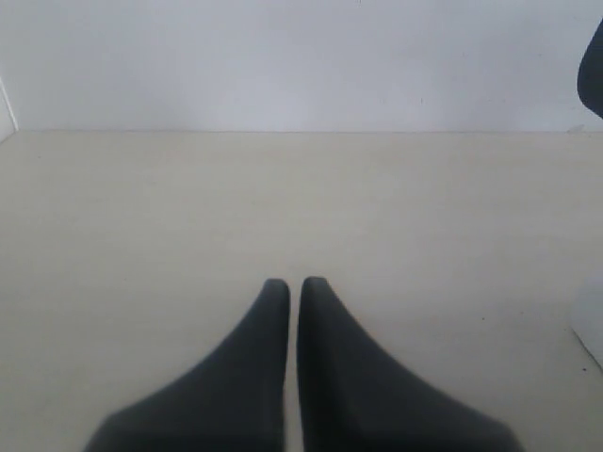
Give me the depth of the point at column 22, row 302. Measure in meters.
0.377 meters

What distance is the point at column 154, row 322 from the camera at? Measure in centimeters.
35.9 centimeters

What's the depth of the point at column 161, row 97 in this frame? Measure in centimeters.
63.9 centimeters

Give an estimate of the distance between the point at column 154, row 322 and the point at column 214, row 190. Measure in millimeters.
205 millimeters

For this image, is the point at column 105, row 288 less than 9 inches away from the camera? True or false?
false

